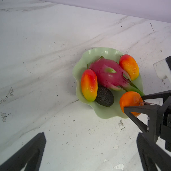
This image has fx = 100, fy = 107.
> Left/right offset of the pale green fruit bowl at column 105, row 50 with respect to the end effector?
right by 2.0 inches
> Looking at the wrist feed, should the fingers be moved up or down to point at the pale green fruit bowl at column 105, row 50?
up
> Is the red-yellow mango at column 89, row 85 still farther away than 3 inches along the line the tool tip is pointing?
yes
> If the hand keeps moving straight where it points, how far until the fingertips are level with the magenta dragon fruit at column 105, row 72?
7.6 inches
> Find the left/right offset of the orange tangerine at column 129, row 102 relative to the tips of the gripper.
right by 3.6 inches
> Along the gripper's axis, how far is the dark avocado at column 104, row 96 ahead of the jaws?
6.9 inches
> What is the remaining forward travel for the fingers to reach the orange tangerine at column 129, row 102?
5.0 inches
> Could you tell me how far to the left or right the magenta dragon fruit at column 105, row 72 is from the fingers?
right by 1.6 inches
